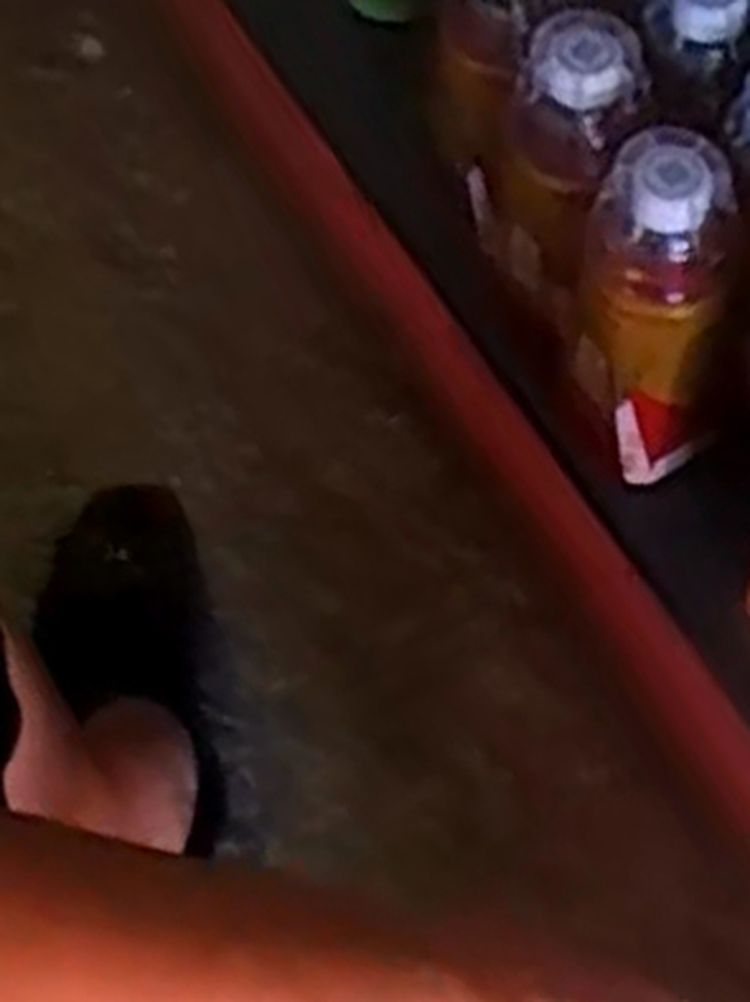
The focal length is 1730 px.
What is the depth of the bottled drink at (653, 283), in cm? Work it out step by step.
Edge pixels: (682, 128), (625, 484)
Actual size ≈ 15.3 cm
Apparent size = √((682 − 625)² + (484 − 128)²) = 361 px
Distance = focal length × actual size ÷ apparent size = 1730 × 15.3 ÷ 361 = 73.3 cm
